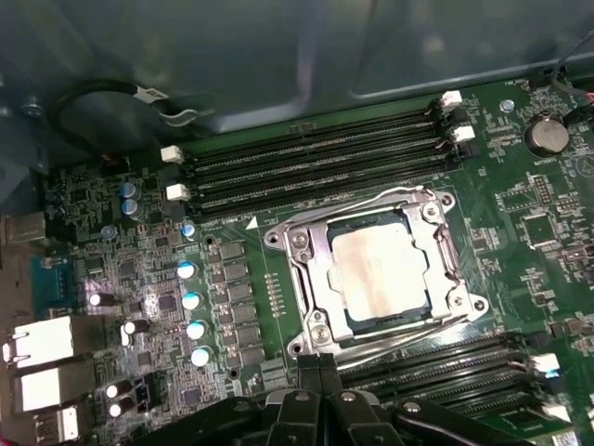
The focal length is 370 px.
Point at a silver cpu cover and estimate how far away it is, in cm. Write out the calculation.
Location: (378, 282)
Opposite edges: (296, 295), (456, 252)
Apparent span = sqrt((456 - 296)^2 + (295 - 252)^2) = 166 px
Physical span: about 8.3 cm
Distance = focal length * physical span / apparent span = 370 * 8.3 / 166 = 18.5 cm
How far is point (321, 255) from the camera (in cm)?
18.2
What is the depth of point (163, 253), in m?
0.187
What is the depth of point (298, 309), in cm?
18.0
